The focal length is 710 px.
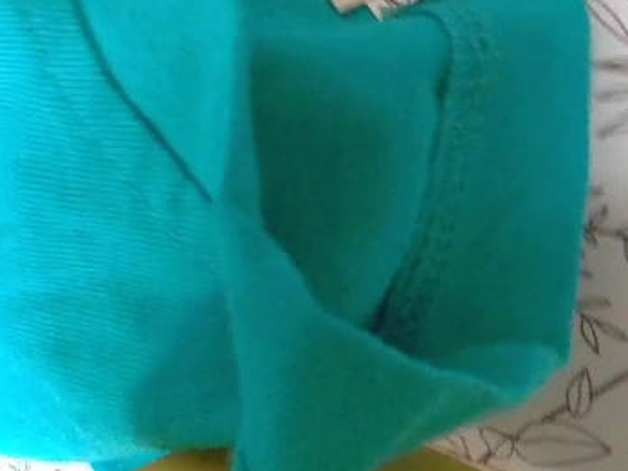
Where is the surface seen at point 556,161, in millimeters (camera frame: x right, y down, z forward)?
(32, -10, 94)

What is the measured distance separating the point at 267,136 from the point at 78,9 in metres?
0.03

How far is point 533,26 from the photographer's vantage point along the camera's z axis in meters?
0.09

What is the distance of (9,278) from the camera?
9.9cm

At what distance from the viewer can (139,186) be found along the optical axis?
9.3 centimetres

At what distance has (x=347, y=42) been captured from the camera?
91 millimetres

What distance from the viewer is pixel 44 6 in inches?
3.83

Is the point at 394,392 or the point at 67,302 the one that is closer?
the point at 394,392

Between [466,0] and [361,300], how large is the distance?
0.04 m

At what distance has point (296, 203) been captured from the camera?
0.09m

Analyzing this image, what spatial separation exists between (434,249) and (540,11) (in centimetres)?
3.5

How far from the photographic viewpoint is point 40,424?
102 mm

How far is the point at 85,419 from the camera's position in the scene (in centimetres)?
9.7

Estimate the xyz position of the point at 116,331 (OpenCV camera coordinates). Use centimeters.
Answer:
(-2.6, 1.3, 9.4)

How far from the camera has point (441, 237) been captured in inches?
3.66

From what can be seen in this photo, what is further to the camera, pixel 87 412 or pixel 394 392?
pixel 87 412

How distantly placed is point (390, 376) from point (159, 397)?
0.112 ft

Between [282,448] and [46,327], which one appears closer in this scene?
[282,448]

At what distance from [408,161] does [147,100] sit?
36mm

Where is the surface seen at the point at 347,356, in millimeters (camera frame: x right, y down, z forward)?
(3, 12, 74)

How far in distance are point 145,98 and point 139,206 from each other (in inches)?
0.57
